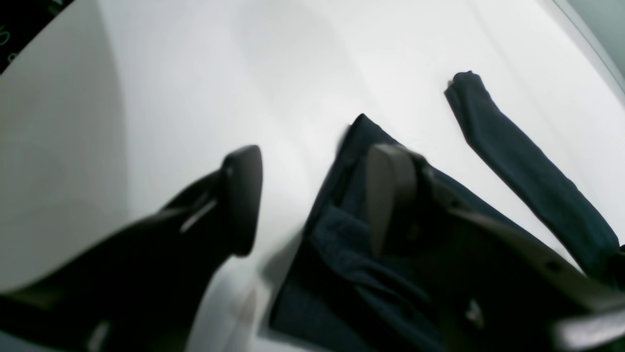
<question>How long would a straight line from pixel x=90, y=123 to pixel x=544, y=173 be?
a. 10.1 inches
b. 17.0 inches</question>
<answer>b</answer>
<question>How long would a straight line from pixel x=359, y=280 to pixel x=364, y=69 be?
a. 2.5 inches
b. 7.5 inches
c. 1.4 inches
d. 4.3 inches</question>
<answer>b</answer>
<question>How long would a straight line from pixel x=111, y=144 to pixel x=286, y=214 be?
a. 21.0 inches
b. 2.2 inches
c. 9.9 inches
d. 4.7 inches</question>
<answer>d</answer>
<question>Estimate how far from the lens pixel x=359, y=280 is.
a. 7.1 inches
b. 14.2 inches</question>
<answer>a</answer>
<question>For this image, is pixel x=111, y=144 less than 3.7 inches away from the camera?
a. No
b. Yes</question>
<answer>a</answer>
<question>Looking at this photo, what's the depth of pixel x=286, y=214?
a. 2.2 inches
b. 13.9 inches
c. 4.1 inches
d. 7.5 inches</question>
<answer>d</answer>
